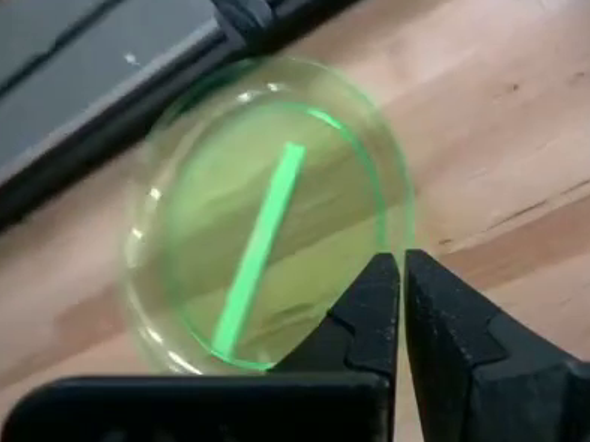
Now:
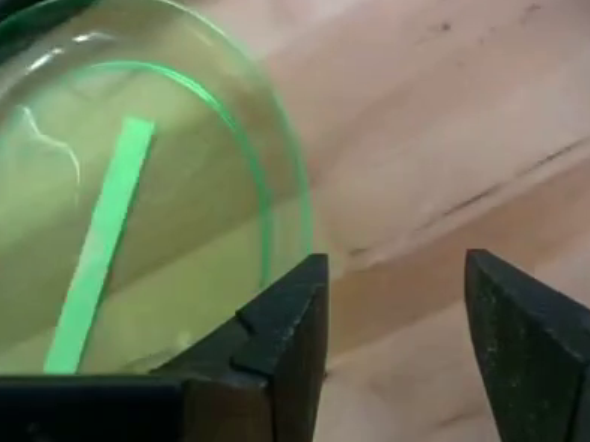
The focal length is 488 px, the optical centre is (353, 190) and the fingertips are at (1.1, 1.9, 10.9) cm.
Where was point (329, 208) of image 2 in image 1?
[426, 211]
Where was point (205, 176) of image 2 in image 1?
[339, 185]
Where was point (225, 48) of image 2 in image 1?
[356, 98]
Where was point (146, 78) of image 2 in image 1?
[300, 116]
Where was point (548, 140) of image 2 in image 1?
[586, 168]
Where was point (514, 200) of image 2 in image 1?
[557, 211]
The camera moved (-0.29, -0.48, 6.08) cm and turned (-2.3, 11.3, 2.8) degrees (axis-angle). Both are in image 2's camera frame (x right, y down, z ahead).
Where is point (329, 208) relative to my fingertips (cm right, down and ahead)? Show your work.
Match in image 1: (426, 211)
Lens distortion: small
Corrected for the turn = (426, 211) rotated by (2.3, -11.3, -2.8) degrees = (330, 190)
Shift in y = 190 - 208 = -18 px
Pixels from centre = 190 - 190 = 0 px
Depth = (focal length × move down - pixels from centre × move ahead) / shift = (488 × (-0.48) - 0 × 6.08) / (-18) = (-234.24 - 0) / (-18) = -234.24 / (-18) = 13.0 cm
Right of the camera = (x - centre x) × depth / focal length = (329 - 353) × 13.0 / 488 = -0.6 cm
Down from the camera = (y - centre y) × depth / focal length = (208 - 190) × 13.0 / 488 = 0.5 cm
Offset = (right, down, depth) - fingertips = (-0.6, 0.5, 13.0) - (1.1, 1.9, 10.9) = (-1.7, -1.4, 2.1) cm
Would closing now pinch that exact spot? no
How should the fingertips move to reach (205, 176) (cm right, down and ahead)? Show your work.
Match in image 1: (339, 185)
Lens distortion: small
Corrected for the turn = (339, 185) rotated by (2.3, -11.3, -2.8) degrees = (240, 168)
Shift in x = 240 - 205 = 35 px
Pixels from centre = 240 - 353 = -113 px
Depth = (focal length × move right - pixels from centre × move ahead) / shift = (488 × (-0.29) - (-113) × 6.08) / 35 = (-141.52 - (-687.04)) / 35 = 545.52 / 35 = 15.6 cm
Right of the camera = (x - centre x) × depth / focal length = (205 - 353) × 15.6 / 488 = -4.7 cm
Down from the camera = (y - centre y) × depth / focal length = (176 - 190) × 15.6 / 488 = -0.4 cm
Offset = (right, down, depth) - fingertips = (-4.7, -0.4, 15.6) - (1.1, 1.9, 10.9) = (-5.8, -2.3, 4.7) cm
Would closing now pinch that exact spot? no
